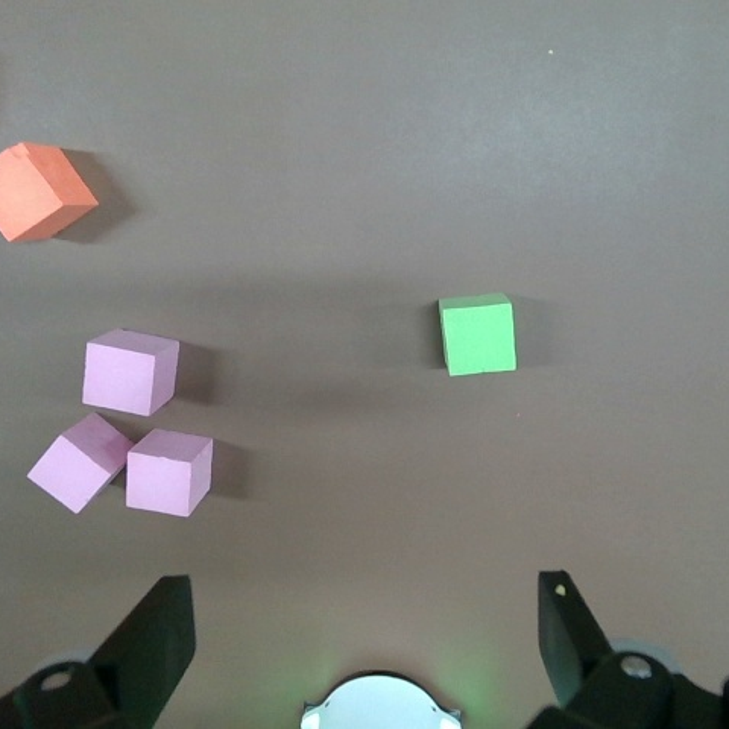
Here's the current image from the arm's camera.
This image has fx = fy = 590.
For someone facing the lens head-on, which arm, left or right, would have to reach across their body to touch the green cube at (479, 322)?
Right.
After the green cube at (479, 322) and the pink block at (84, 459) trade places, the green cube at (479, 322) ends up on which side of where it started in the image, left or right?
Left.
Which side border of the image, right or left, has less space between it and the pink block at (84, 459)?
Left.
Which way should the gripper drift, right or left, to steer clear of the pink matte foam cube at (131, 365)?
Right.
